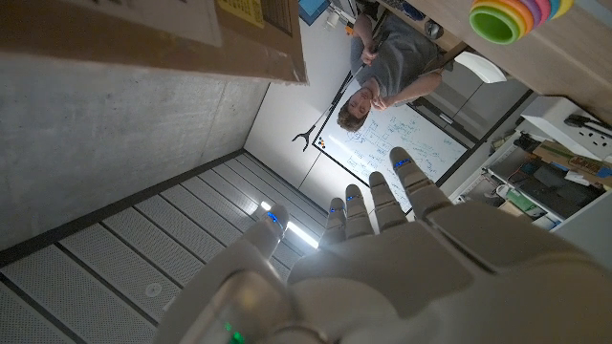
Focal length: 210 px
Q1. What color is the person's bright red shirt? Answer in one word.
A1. Gray

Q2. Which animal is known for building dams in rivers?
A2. The beaver

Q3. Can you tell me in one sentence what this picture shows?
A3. A robotic hand reaches out in the foreground of a workroom seen at an odd angle, with a person and a whiteboard in the background.

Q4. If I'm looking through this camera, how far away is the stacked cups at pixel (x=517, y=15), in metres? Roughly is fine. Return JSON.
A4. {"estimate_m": 0.2}

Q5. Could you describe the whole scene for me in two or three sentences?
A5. The view is rotated, looking past a pale robotic hand into an indoor room with a slatted ceiling and a concrete wall. A person stands near a whiteboard covered in writing, and there is a cluttered shelf to one side. A cardboard box and some colorful nested rings or cups are near the top edge.

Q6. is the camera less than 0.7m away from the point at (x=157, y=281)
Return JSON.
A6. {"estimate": false}

